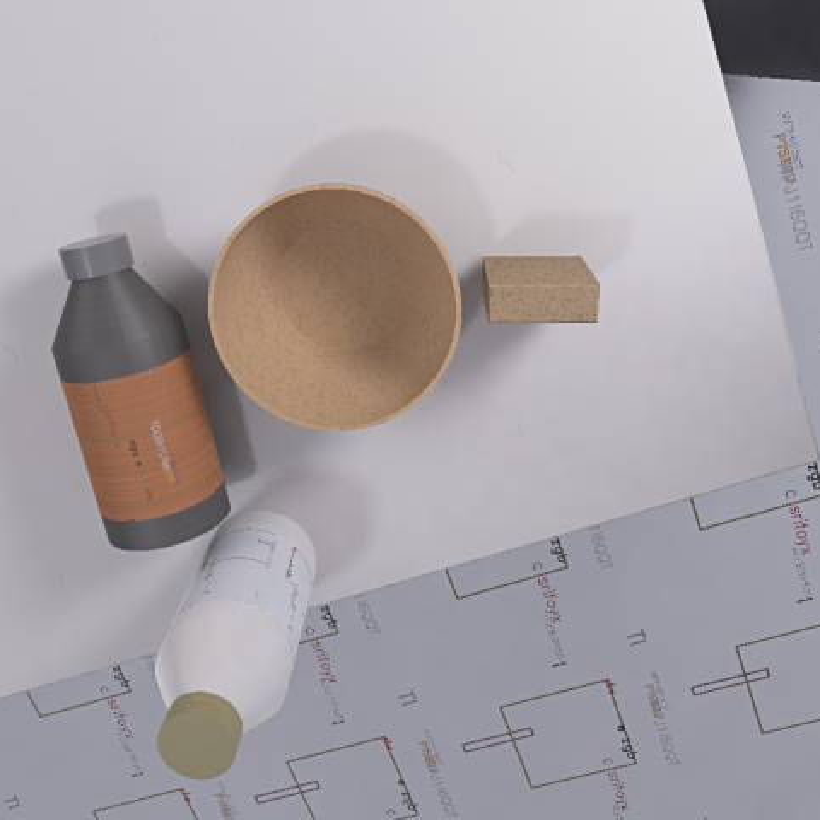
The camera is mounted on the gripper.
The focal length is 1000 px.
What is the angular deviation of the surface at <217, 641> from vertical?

27 degrees

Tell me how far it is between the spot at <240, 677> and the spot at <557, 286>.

195 mm

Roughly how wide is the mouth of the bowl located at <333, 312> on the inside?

99 mm

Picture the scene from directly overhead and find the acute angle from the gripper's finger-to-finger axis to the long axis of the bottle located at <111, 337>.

77 degrees

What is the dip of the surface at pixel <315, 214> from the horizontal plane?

58 degrees

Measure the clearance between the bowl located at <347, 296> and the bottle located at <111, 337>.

20 mm

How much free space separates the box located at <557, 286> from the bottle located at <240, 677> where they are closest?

147 mm

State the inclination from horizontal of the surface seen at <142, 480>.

8 degrees

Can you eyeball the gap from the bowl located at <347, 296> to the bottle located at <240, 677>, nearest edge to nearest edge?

68 mm

